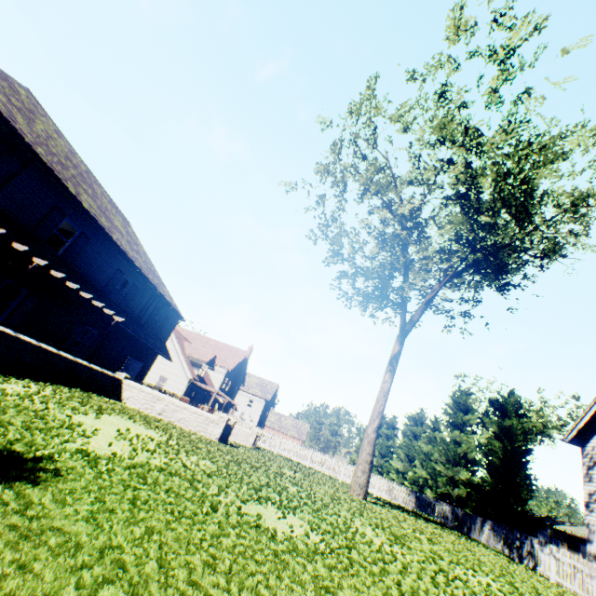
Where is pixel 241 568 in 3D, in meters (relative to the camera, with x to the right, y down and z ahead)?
(-0.63, 3.02, 3.33)

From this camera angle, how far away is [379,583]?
13.5 ft

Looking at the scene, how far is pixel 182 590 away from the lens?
8.84ft

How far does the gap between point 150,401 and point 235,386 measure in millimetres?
33789

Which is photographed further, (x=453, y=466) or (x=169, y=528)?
(x=453, y=466)

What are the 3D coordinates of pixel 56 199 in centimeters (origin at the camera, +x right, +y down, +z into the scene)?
(-1056, -429, 1302)

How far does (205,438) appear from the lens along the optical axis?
11.1 m

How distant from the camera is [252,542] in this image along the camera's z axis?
4004mm

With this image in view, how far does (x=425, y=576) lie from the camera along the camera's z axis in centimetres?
513

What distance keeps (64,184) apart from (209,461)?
42.4 ft

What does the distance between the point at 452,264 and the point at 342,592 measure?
70.9ft

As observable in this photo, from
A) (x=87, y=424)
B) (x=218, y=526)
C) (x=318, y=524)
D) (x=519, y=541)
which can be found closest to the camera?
(x=218, y=526)

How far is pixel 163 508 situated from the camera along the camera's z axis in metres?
4.06

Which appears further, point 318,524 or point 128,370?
point 128,370

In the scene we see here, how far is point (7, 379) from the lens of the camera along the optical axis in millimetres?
7336

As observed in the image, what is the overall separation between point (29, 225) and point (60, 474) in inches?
502

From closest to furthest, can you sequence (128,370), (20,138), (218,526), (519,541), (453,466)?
1. (218,526)
2. (20,138)
3. (519,541)
4. (128,370)
5. (453,466)

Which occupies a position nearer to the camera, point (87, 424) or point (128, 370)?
point (87, 424)

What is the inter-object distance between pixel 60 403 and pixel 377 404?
12839mm

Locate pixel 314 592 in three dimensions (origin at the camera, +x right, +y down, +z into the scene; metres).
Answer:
(0.19, 3.35, 3.39)

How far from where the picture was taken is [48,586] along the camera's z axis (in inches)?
89.5

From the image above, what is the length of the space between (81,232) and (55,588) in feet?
52.5

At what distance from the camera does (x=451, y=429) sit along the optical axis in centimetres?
3219
